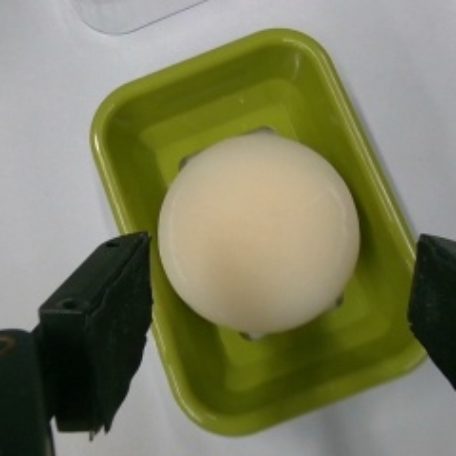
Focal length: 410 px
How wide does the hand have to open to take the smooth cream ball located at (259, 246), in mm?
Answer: 64 millimetres, roughly.
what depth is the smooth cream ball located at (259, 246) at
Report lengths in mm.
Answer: 127 millimetres or so.
